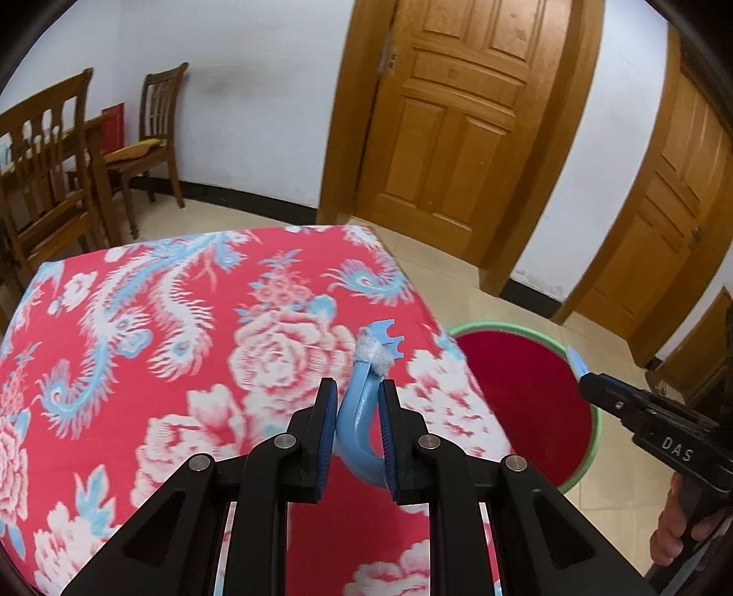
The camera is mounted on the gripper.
checking depth order, the spot at (277, 468) or the spot at (385, 238) nearer the camera?
spot at (277, 468)
Straight-line distance, the spot at (414, 101) to the spot at (193, 98) in cm?
120.9
Find the distance between the spot at (414, 101) and the camera. Measure in cm.
105.0
Along the viewing direction, how far away is the spot at (498, 402) in cm?
42.6
Compare the depth of the spot at (451, 280) and the spot at (469, 465); which is closer to the camera?
spot at (469, 465)
what is distance of the spot at (193, 98) to the camera
Measure in cm.
102.9
